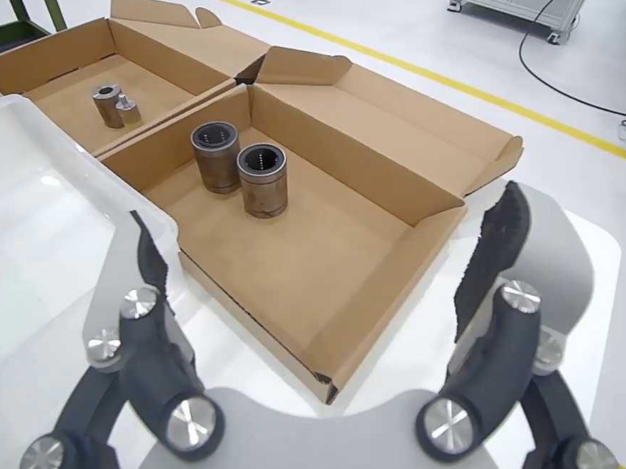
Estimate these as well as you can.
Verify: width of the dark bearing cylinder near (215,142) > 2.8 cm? yes
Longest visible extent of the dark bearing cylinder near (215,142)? 8.3 cm
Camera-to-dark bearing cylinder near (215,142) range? 40.1 cm
